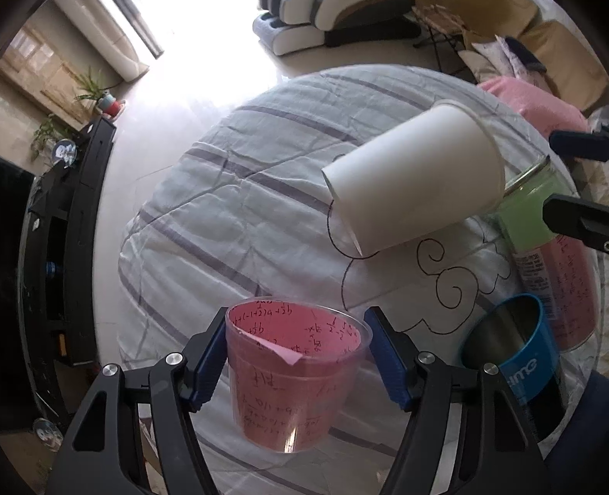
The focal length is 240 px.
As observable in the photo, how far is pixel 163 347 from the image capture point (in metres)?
0.14

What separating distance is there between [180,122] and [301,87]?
4.218 ft

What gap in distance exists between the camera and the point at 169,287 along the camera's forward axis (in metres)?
0.15

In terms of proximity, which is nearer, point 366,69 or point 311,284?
point 311,284

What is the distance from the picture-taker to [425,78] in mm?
169

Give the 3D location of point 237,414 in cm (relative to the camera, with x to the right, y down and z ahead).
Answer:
(-3.0, 7.6, 8.6)

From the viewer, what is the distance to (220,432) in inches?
4.98

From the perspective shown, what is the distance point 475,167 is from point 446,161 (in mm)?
17

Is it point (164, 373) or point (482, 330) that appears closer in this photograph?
point (164, 373)

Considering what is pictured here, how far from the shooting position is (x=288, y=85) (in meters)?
0.18

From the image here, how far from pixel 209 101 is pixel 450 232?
1416 millimetres

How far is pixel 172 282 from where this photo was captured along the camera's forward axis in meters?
0.15

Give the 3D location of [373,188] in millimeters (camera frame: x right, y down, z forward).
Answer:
(30, -26, 99)

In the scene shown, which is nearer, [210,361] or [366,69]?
[210,361]

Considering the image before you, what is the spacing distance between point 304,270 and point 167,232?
109 millimetres

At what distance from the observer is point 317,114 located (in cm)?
16.8

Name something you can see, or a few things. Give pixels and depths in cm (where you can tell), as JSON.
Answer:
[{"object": "cloth-covered round table", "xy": [234, 188], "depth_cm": 16.1}, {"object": "white paper cup", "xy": [415, 180], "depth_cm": 9.5}, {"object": "blue-rimmed metal cup", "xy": [512, 354]}]

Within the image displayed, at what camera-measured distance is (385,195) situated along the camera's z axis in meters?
0.10
